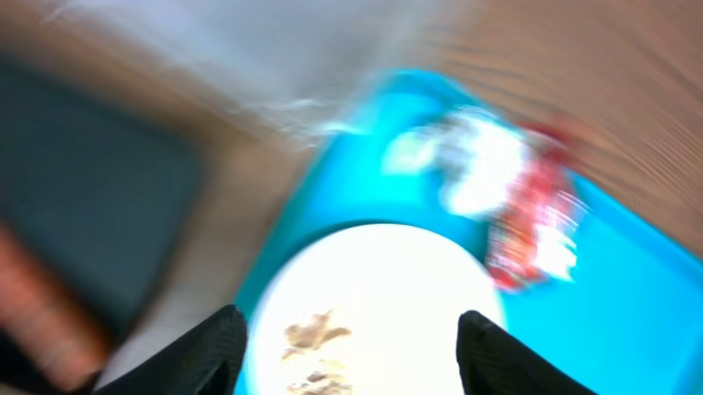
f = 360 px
Comparing how far the surface at (159,313) and the surface at (666,43) are from the camera, the farther is the surface at (666,43).
Comparing how far the surface at (558,146) and the surface at (281,269) are from the camera, the farther is the surface at (558,146).
Seen from the camera, the surface at (238,248) lies at a depth of 10.3 inches.
The camera sees the surface at (601,230) at a depth of 12.4 inches.
The camera sees the surface at (422,169) at a depth of 11.0 inches.
The Euclidean distance from the surface at (422,169) to the surface at (601,230) measures 7.0 inches.
